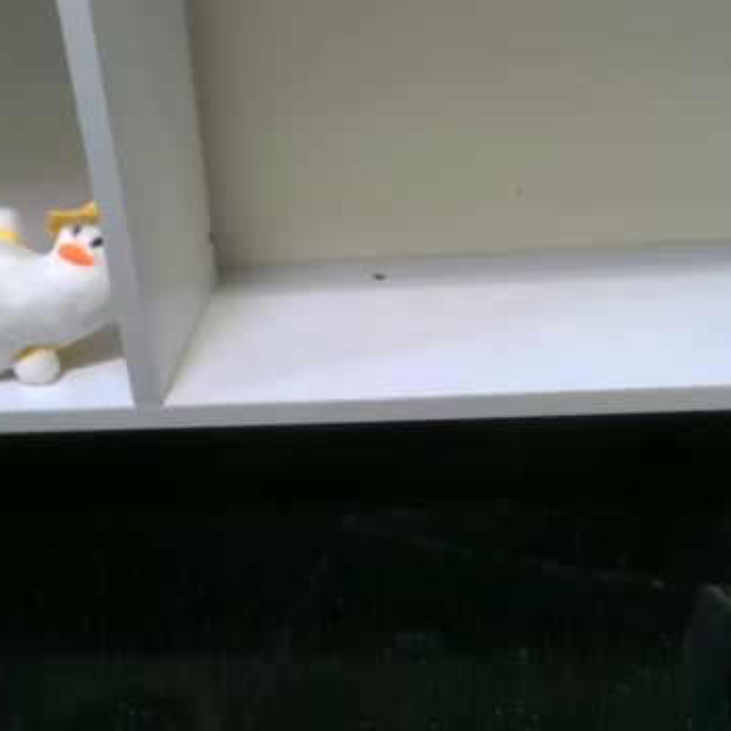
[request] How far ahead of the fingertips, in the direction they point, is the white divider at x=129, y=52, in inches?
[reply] 10 inches.
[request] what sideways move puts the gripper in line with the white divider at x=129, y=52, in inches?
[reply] About 3 inches left, I think.
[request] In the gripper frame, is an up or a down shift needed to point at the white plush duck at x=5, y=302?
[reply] Move down.
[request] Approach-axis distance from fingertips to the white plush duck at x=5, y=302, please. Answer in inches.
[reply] Around 9 inches forward.
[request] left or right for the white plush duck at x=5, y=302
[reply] Left, as far as I can tell.
